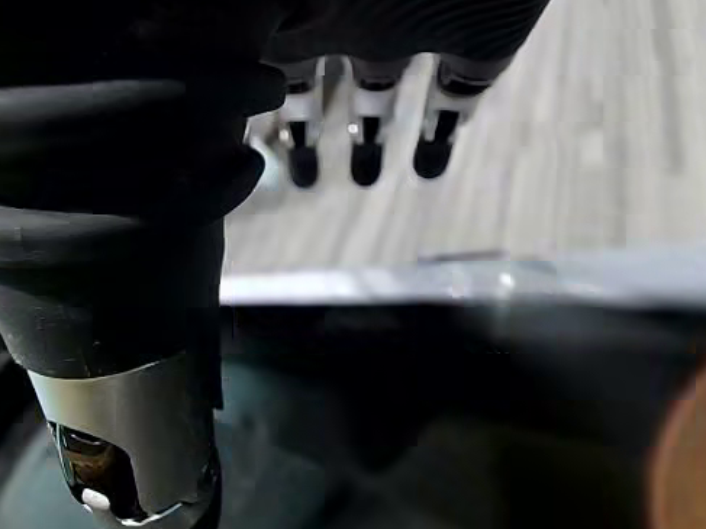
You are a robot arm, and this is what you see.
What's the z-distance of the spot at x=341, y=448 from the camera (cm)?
Looks like 12.5 centimeters.

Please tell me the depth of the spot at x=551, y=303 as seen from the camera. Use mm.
115 millimeters or so.

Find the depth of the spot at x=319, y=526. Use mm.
It's roughly 117 millimeters from the lens.

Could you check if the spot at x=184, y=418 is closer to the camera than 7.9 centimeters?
yes

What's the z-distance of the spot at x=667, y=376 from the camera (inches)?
3.8 inches.

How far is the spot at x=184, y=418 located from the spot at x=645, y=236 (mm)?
I get 135 millimeters.

